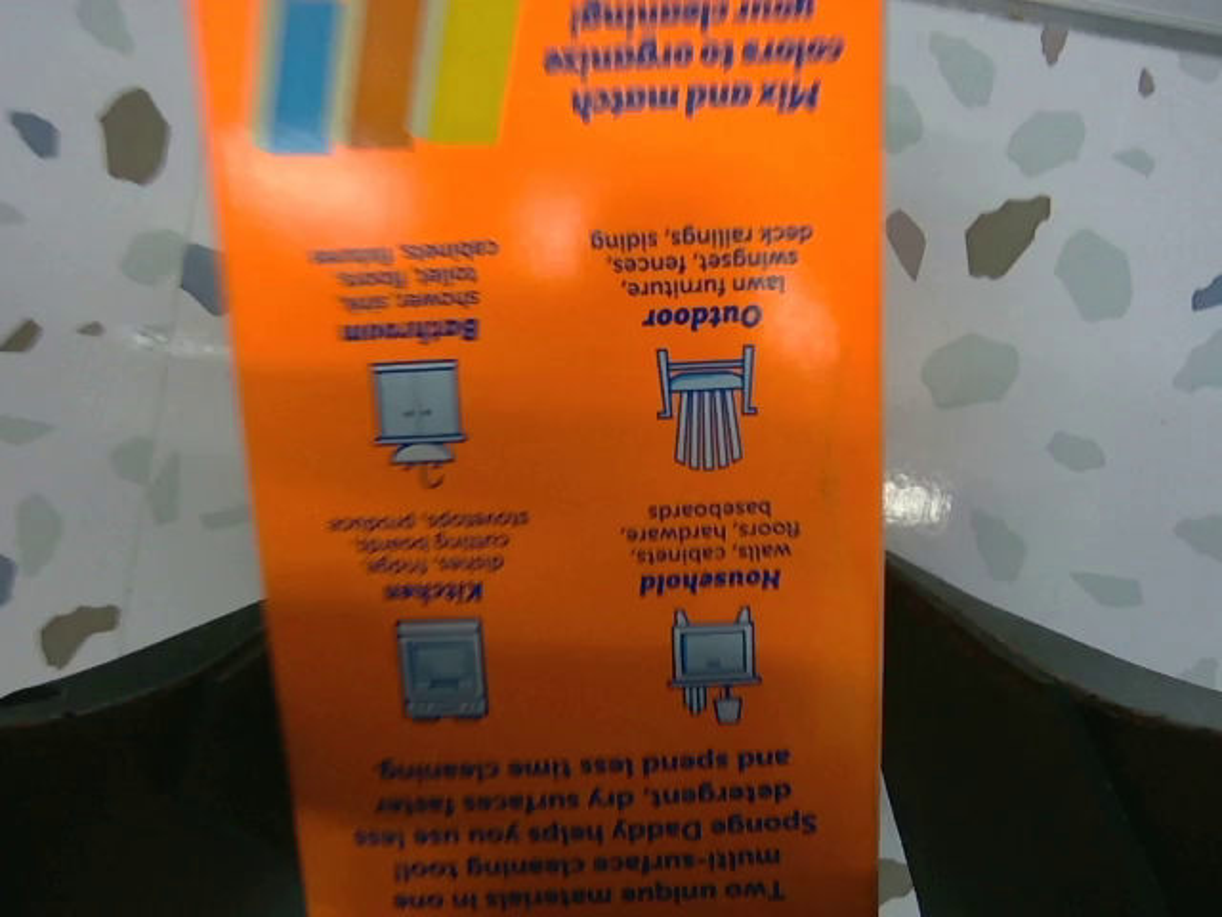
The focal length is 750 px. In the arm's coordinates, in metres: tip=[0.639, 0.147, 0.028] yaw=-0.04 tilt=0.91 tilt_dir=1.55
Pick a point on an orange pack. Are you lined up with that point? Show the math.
Orange pack: pixel (554, 247)
Where the gripper would land, going straight down: (619, 560)
Error right in the image ≈ -0.005 m
Error up in the image ≈ 0.040 m
Image right, in the arm's axes = (cos(yaw), sin(yaw)) = (cos(-0.04), sin(-0.04)) = (0.999, -0.040)
Image up, in the arm's axes = (-sin(yaw), cos(yaw)) = (0.040, 0.999)
Move = error right * image right + error up * image up = -0.005 * (0.999, -0.040) + 0.040 * (0.040, 0.999) = (-0.003, 0.040) m
Target = tip + move = (0.639, 0.147) + (-0.003, 0.040) = (0.636, 0.187) m
Distance to move = sqrt((-0.003)^2 + 0.040^2) = 0.040 m
Lined up (within 0.02 m)? 0.040 >= 0.02, so no
